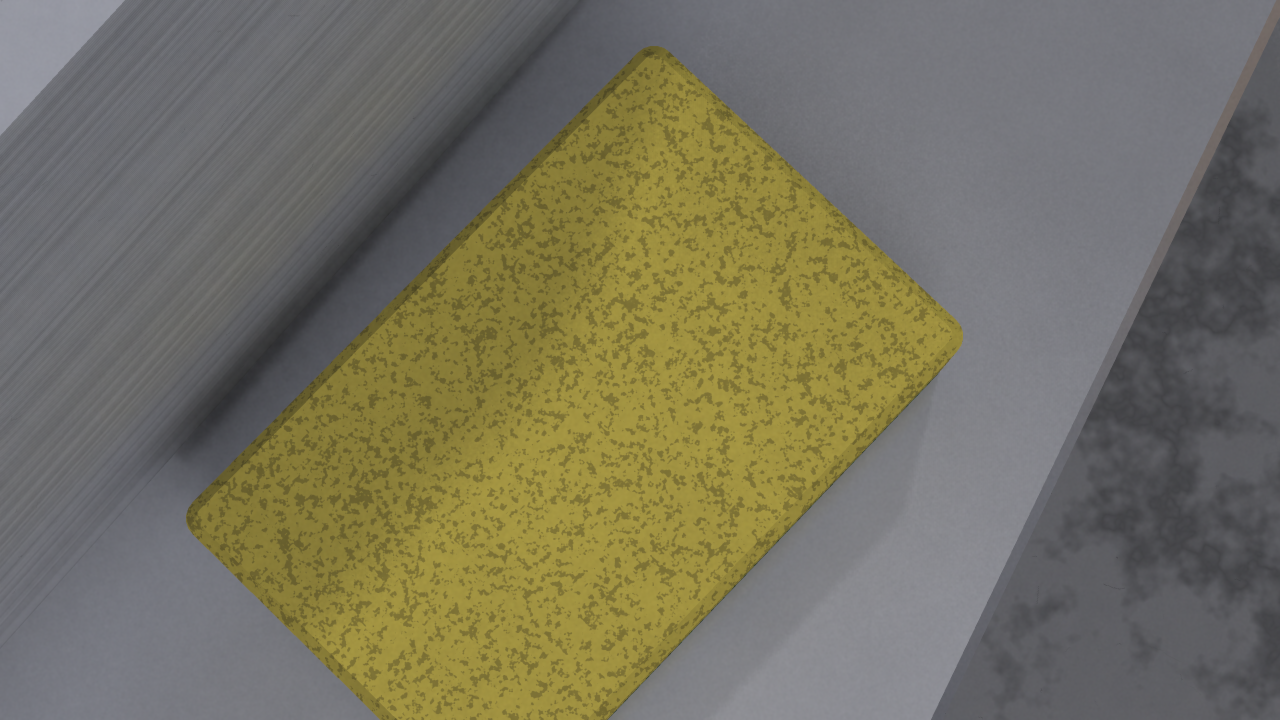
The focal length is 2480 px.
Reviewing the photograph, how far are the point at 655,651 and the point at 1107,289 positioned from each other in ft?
0.34

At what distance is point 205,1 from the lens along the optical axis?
0.28 meters

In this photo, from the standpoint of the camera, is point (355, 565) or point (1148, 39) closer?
point (355, 565)

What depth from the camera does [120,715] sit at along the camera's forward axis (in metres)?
0.42

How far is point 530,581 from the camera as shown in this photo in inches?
15.37

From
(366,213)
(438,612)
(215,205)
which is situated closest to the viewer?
(215,205)

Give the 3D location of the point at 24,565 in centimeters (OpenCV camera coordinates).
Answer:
(-9.8, 3.3, 39.5)

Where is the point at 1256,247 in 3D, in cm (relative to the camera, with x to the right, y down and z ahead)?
(27.1, -4.9, 109.3)

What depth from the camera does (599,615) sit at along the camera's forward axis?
39.0cm

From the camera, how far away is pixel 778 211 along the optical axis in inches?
15.69

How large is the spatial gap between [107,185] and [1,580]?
0.369 ft

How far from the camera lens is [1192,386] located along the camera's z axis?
108.5cm

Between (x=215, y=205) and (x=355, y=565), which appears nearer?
(x=215, y=205)

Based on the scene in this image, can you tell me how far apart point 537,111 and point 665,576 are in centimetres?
9.1

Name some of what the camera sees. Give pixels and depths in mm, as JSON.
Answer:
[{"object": "sponge", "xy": [578, 418], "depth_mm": 394}]

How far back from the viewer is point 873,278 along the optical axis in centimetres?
39.7

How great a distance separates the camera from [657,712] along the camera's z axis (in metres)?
0.42

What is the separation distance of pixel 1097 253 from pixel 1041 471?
39 mm
